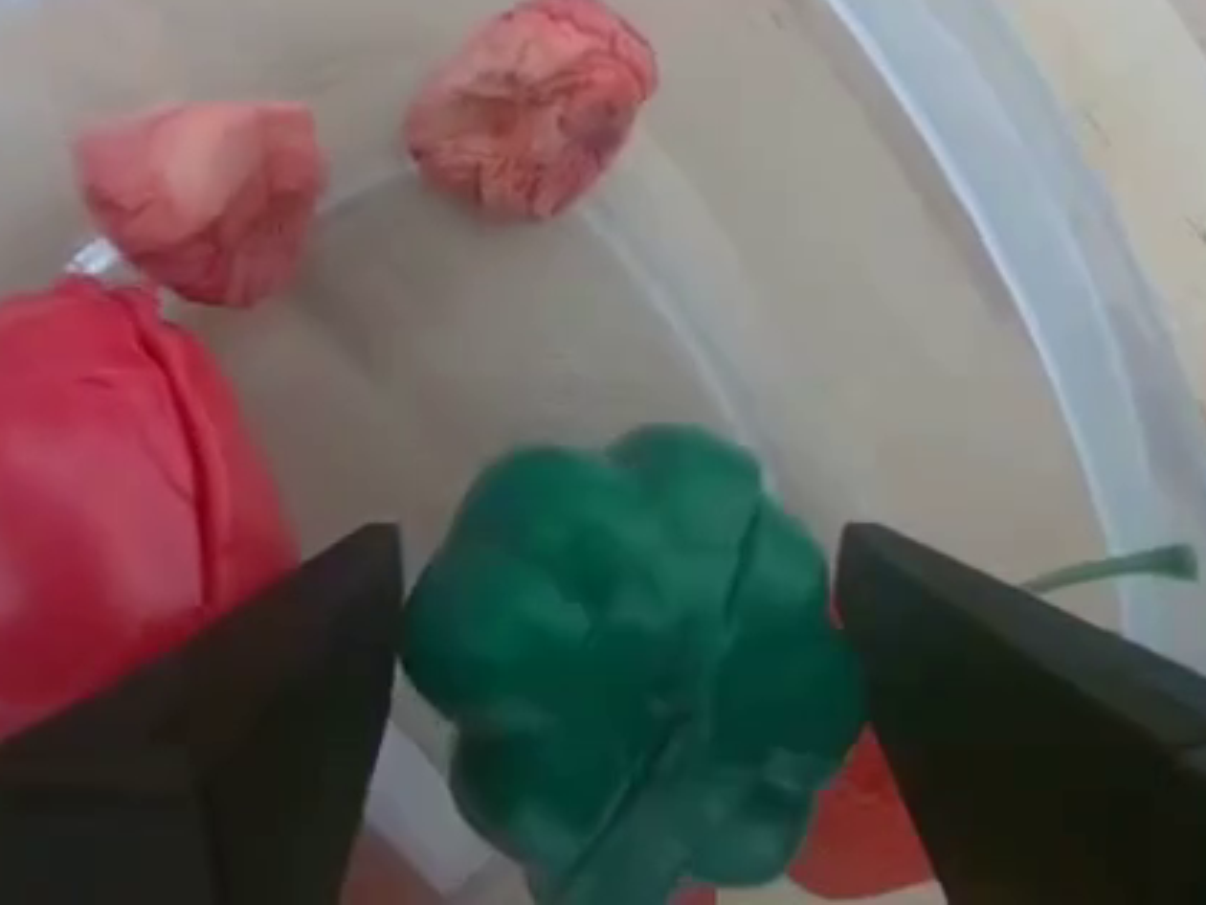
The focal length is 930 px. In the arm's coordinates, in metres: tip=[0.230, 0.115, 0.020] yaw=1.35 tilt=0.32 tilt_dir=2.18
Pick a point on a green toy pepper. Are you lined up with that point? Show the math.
Green toy pepper: pixel (627, 656)
Spot straight below the gripper: (633, 551)
Error right in the picture ≈ -0.003 m
Error up in the picture ≈ -0.009 m
Picture right, in the arm's axes = (cos(yaw), sin(yaw)) = (cos(1.35), sin(1.35)) = (0.219, 0.976)
Picture up, in the arm's axes = (-sin(yaw), cos(yaw)) = (-0.976, 0.219)
Move = error right · picture right + error up · picture up = -0.003 · (0.219, 0.976) + (-0.009) · (-0.976, 0.219) = (0.008, -0.005) m
Goal = tip + move = (0.230, 0.115) + (0.008, -0.005) = (0.238, 0.110) m
Distance to move = √(0.008² + (-0.005)²) = 0.009 m
Lined up (within 0.02 m)? 0.009 < 0.02, so yes
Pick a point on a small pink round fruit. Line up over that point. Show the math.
Small pink round fruit: pixel (526, 104)
Spot straight below the gripper: (633, 551)
Error right in the picture ≈ -0.012 m
Error up in the picture ≈ 0.052 m
Picture right, in the arm's axes = (cos(yaw), sin(yaw)) = (cos(1.35), sin(1.35)) = (0.219, 0.976)
Picture up, in the arm's axes = (-sin(yaw), cos(yaw)) = (-0.976, 0.219)
Move = error right · picture right + error up · picture up = -0.012 · (0.219, 0.976) + 0.052 · (-0.976, 0.219) = (-0.053, 0.000) m
Goal = tip + move = (0.230, 0.115) + (-0.053, 0.000) = (0.177, 0.115) m
Distance to move = √((-0.053)² + 0.000²) = 0.053 m
Lined up before moving (within 0.02 m)? 0.053 ≥ 0.02, so no
